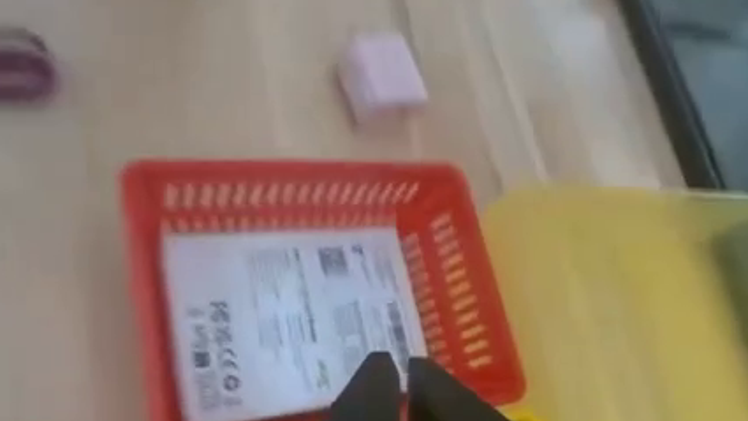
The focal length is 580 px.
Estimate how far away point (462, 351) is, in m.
0.27
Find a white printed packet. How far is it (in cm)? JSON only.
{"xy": [286, 323], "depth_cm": 25.6}
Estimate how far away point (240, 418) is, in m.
0.23
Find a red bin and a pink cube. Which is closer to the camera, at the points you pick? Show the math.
Red bin: at (296, 189), depth ≈ 25.1 cm
Pink cube: at (382, 71), depth ≈ 31.8 cm
Compare the depths: 25.1 < 31.8
Closer: red bin
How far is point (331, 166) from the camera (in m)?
0.25
